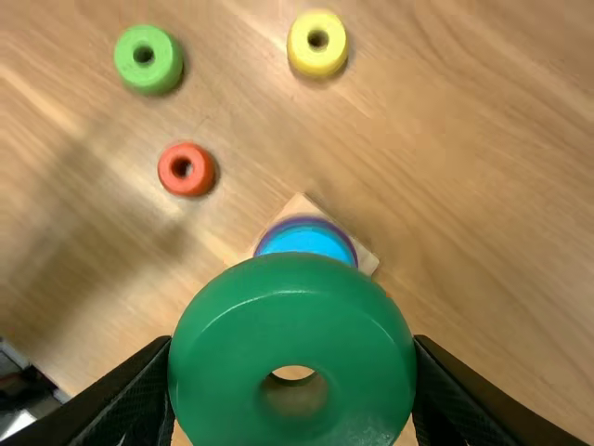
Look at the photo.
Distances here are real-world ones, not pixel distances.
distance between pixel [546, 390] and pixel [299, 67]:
33.1cm.
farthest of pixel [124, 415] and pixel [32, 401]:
Pixel [32, 401].
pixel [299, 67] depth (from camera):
28.6cm.
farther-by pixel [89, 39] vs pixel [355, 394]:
22.7cm.
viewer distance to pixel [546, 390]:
29.2cm.
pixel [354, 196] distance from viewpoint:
29.7cm.
